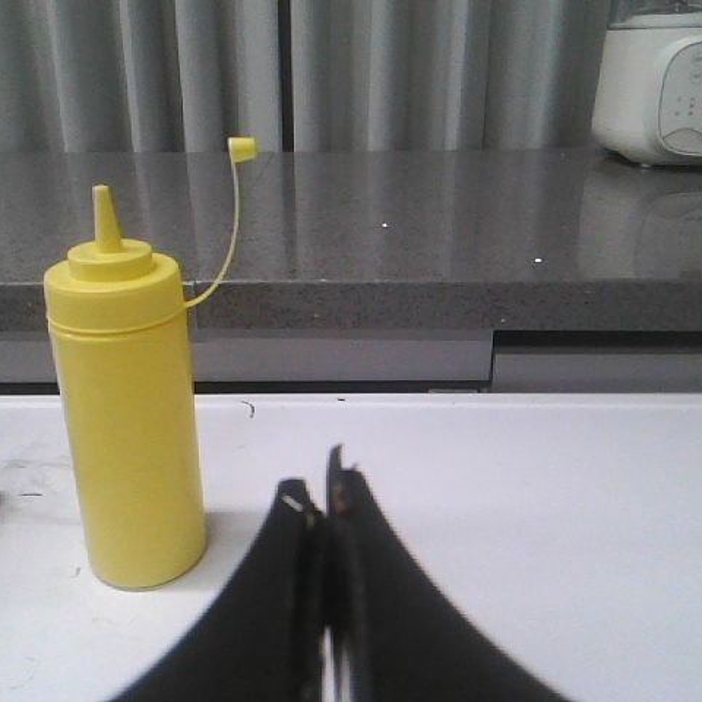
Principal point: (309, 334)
Report x, y, z in mm for the bottle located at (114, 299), relative to the camera, with axes x forward, y left, z up.
Answer:
(313, 85, 15)
